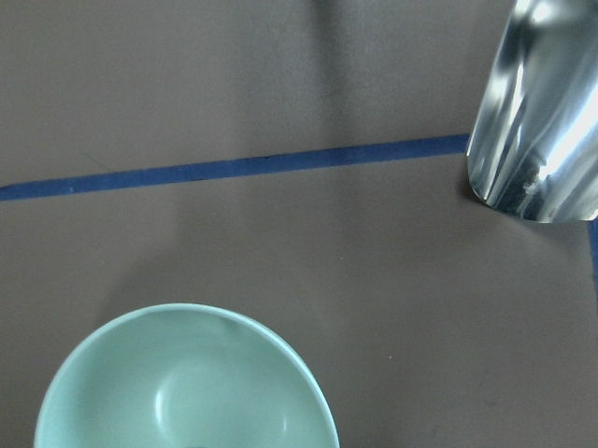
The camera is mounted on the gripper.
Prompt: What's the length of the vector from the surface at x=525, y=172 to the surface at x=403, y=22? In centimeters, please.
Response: 10.4 cm

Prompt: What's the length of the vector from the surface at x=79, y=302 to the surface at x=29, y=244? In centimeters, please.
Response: 4.8 cm

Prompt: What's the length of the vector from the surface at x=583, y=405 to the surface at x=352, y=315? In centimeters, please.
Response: 12.6 cm

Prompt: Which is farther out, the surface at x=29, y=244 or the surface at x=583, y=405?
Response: the surface at x=29, y=244

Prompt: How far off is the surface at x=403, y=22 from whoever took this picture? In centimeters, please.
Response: 23.9 cm

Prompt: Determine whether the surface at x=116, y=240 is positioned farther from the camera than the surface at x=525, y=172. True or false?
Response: true

